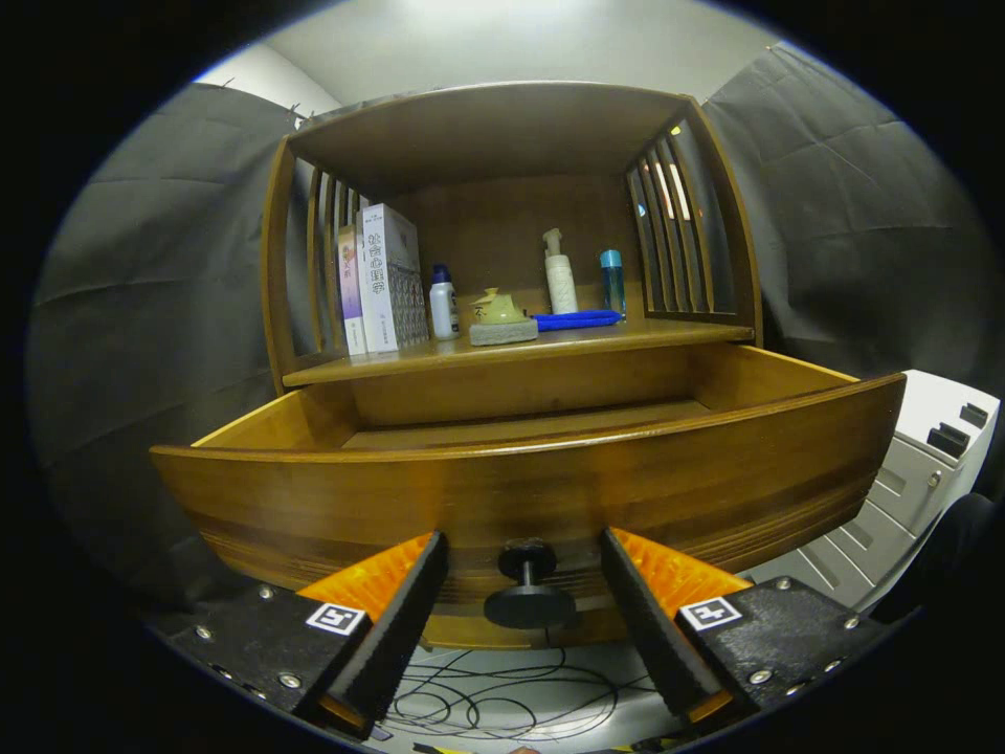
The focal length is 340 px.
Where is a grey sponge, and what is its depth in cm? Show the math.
Pixel: (496, 333)
Opposite edges: (470, 335), (537, 329)
Span in pixels = √((537 - 470)² + (335 - 329)²) = 67 px
Actual span ≈ 7.3 cm
Distance from the camera = focal length × actual span / span in pixels = 340 × 7.3 / 67 = 37.0 cm
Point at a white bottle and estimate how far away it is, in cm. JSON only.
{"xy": [557, 263], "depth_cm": 53.1}
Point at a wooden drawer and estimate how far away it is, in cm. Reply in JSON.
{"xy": [706, 446], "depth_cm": 13.1}
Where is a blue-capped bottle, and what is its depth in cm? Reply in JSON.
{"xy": [613, 281], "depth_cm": 52.3}
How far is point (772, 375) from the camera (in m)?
0.255
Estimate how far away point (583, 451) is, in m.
0.130
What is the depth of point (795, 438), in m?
0.131
